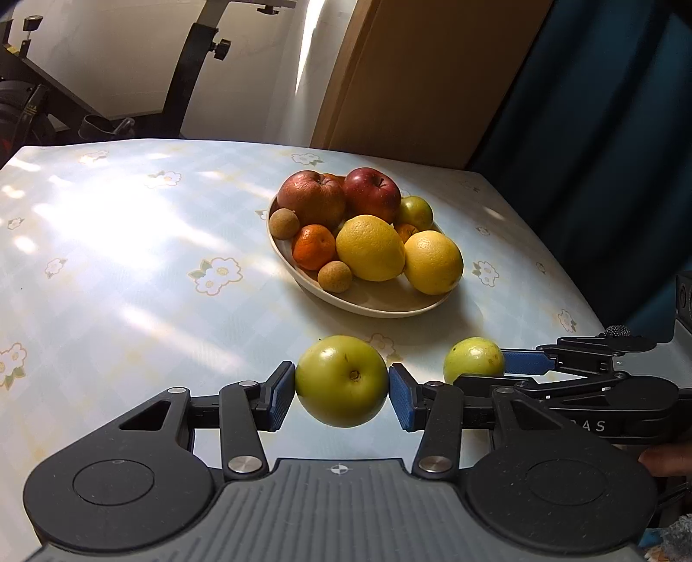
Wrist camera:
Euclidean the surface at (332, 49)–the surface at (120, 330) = 53.6 centimetres
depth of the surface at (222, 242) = 26.6 centimetres
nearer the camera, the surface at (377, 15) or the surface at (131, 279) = The surface at (131, 279)
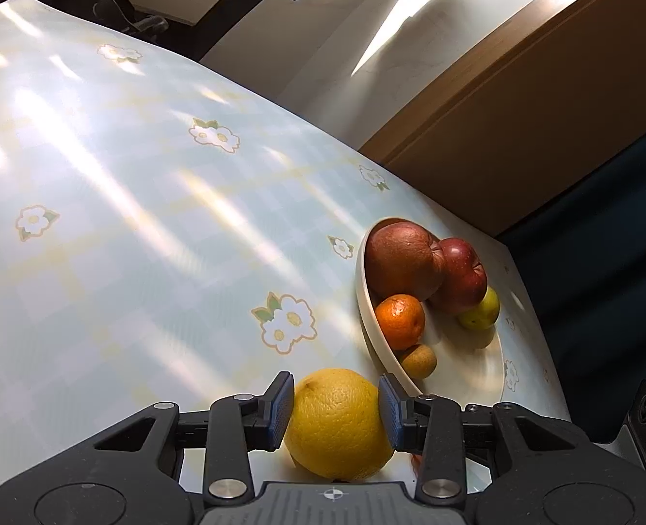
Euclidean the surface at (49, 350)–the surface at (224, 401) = 7.7 centimetres
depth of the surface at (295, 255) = 23.7 centimetres
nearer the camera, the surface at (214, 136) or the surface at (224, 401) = The surface at (224, 401)
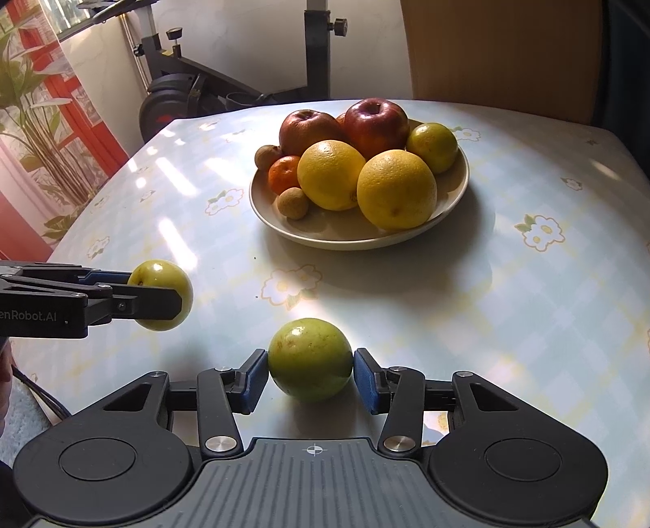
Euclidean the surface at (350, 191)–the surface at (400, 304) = 8.8 centimetres
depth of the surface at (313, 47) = 59.6 centimetres
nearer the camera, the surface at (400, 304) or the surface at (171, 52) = The surface at (400, 304)
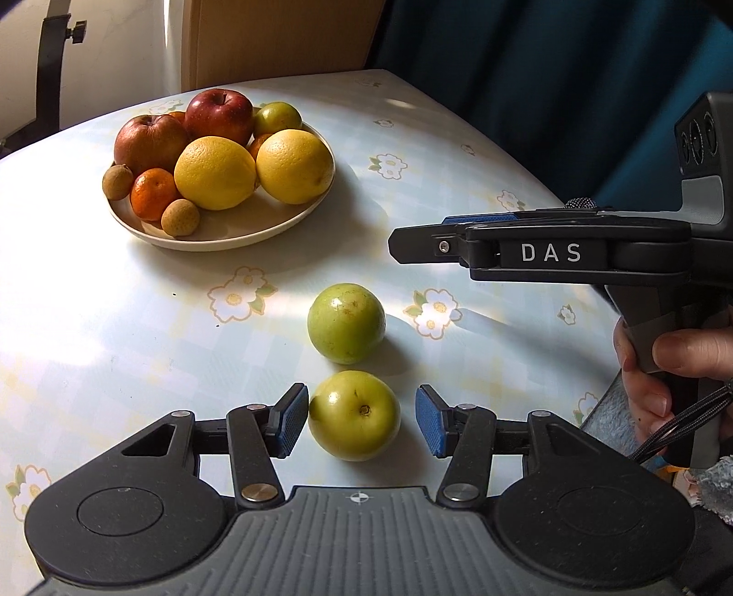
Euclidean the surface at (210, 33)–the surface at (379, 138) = 28.5 centimetres
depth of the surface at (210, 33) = 30.7 centimetres
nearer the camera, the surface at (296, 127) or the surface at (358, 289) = The surface at (358, 289)
